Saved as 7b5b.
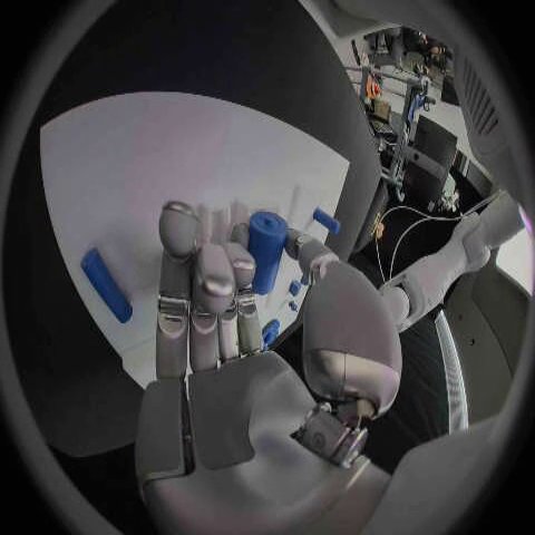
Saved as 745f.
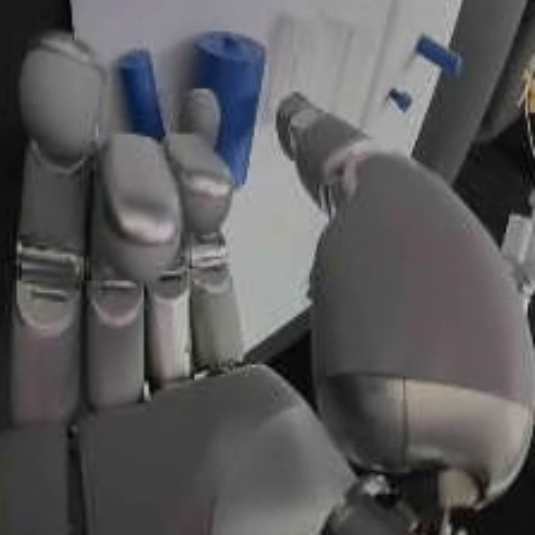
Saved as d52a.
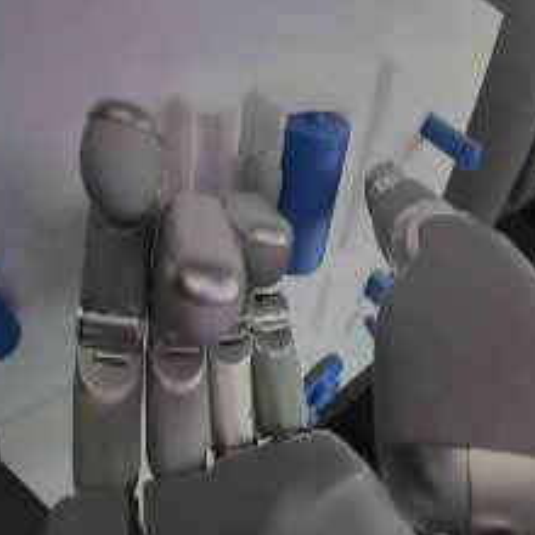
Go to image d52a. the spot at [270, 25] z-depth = 5 inches
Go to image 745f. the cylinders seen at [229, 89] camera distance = 5 inches
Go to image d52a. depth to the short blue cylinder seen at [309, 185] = 5 inches
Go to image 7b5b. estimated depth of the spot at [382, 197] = 42 inches
